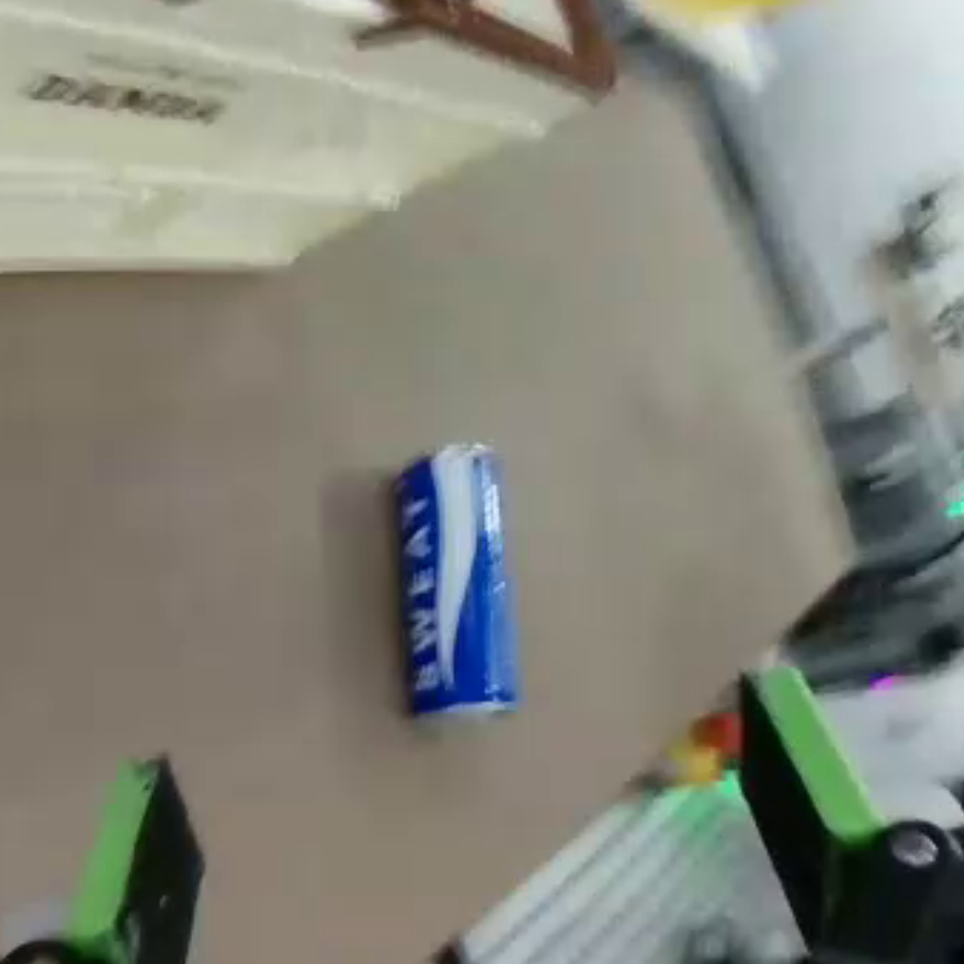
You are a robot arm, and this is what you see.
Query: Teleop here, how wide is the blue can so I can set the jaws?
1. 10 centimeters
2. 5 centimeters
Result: 2
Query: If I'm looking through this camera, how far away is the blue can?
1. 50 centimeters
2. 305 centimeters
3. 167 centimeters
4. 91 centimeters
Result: 1
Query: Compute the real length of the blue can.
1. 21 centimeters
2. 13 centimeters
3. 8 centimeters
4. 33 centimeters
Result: 2
